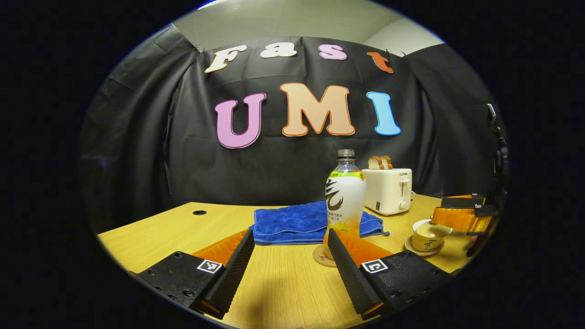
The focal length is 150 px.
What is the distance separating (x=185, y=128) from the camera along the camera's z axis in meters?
0.59

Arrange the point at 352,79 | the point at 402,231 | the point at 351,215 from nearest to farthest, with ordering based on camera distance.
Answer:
the point at 351,215
the point at 402,231
the point at 352,79

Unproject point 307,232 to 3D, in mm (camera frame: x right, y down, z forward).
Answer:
(30, 168, 303)

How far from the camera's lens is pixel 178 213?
0.40 m

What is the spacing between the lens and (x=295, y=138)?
669mm

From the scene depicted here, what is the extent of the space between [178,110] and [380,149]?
113.2cm

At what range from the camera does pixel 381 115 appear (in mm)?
667

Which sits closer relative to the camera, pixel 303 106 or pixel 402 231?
pixel 402 231

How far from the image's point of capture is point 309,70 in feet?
2.13

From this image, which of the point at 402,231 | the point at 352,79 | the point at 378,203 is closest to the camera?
the point at 402,231

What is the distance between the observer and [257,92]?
0.65m

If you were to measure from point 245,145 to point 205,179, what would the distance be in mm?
286

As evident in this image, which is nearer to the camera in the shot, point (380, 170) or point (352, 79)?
point (380, 170)

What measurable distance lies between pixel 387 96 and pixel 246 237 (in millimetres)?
996

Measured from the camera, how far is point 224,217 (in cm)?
42.7

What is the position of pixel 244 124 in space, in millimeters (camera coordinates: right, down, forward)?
(-249, -243, 674)

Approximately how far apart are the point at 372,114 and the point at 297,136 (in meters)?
0.44

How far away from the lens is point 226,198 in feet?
2.21

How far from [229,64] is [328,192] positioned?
1043 mm

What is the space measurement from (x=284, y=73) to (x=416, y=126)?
2.817ft

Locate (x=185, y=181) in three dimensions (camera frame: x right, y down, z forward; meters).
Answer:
(-0.543, 0.081, 0.581)

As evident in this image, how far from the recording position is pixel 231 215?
0.45 metres

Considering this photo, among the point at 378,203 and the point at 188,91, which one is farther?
the point at 188,91
